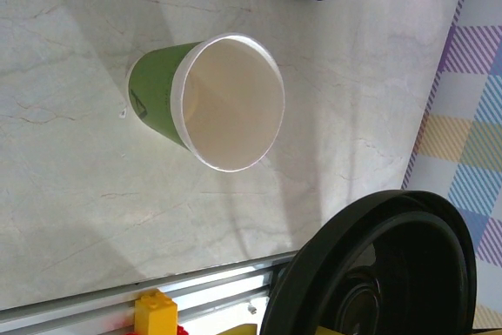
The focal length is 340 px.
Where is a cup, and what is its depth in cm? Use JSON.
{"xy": [211, 95], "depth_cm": 29.7}
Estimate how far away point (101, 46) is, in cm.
25.3
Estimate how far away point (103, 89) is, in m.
0.26
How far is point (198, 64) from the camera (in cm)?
29.5
